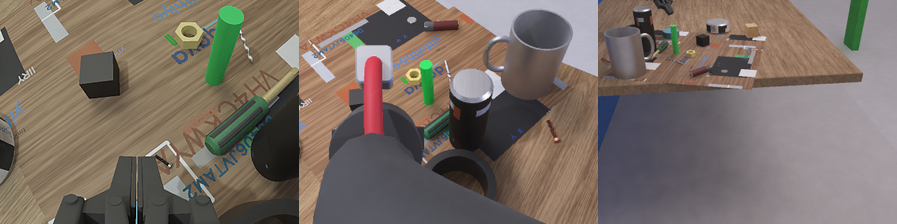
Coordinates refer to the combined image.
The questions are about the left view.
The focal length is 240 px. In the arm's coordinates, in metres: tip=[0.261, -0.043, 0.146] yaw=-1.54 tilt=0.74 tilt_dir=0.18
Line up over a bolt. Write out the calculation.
Bolt: pixel (163, 162)
Going straight down, the gripper lands at: (150, 186)
Error right in the image ≈ 0.012 m
Error up in the image ≈ 0.021 m
Image right, in the arm's axes = (cos(yaw), sin(yaw)) = (cos(-1.54), sin(-1.54)) = (0.031, -1.000)
Image up, in the arm's axes = (-sin(yaw), cos(yaw)) = (1.000, 0.031)
Move = error right × image right + error up × image up = 0.012 × (0.031, -1.000) + 0.021 × (1.000, 0.031) = (0.021, -0.011) m
New position = tip + move = (0.261, -0.043) + (0.021, -0.011) = (0.282, -0.054) m
Length of the move = √(0.021² + (-0.011)²) = 0.024 m
Lined up to begin with (within 0.02 m)? 0.024 ≥ 0.02, so no
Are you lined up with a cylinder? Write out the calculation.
Cylinder: pixel (223, 44)
Going straight down, the gripper lands at: (150, 186)
Error right in the image ≈ 0.059 m
Error up in the image ≈ 0.092 m
Image right, in the arm's axes = (cos(yaw), sin(yaw)) = (cos(-1.54), sin(-1.54)) = (0.031, -1.000)
Image up, in the arm's axes = (-sin(yaw), cos(yaw)) = (1.000, 0.031)
Move = error right × image right + error up × image up = 0.059 × (0.031, -1.000) + 0.092 × (1.000, 0.031) = (0.094, -0.056) m
New position = tip + move = (0.261, -0.043) + (0.094, -0.056) = (0.355, -0.099) m
Length of the move = √(0.094² + (-0.056)²) = 0.109 m
Lined up (within 0.02 m)? 0.109 ≥ 0.02, so no
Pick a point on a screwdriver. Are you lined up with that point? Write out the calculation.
Screwdriver: pixel (244, 118)
Going straight down, the gripper lands at: (150, 186)
Error right in the image ≈ 0.082 m
Error up in the image ≈ 0.052 m
Image right, in the arm's axes = (cos(yaw), sin(yaw)) = (cos(-1.54), sin(-1.54)) = (0.031, -1.000)
Image up, in the arm's axes = (-sin(yaw), cos(yaw)) = (1.000, 0.031)
Move = error right × image right + error up × image up = 0.082 × (0.031, -1.000) + 0.052 × (1.000, 0.031) = (0.055, -0.080) m
New position = tip + move = (0.261, -0.043) + (0.055, -0.080) = (0.316, -0.123) m
Length of the move = √(0.055² + (-0.080)²) = 0.097 m
Lined up (within 0.02 m)? 0.097 ≥ 0.02, so no
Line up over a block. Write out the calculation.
Block: pixel (99, 75)
Going straight down, the gripper lands at: (150, 186)
Error right in the image ≈ -0.041 m
Error up in the image ≈ 0.091 m
Image right, in the arm's axes = (cos(yaw), sin(yaw)) = (cos(-1.54), sin(-1.54)) = (0.031, -1.000)
Image up, in the arm's axes = (-sin(yaw), cos(yaw)) = (1.000, 0.031)
Move = error right × image right + error up × image up = -0.041 × (0.031, -1.000) + 0.091 × (1.000, 0.031) = (0.090, 0.044) m
New position = tip + move = (0.261, -0.043) + (0.090, 0.044) = (0.351, 0.001) m
Length of the move = √(0.090² + 0.044²) = 0.100 m
Lined up to begin with (within 0.02 m)? 0.100 ≥ 0.02, so no
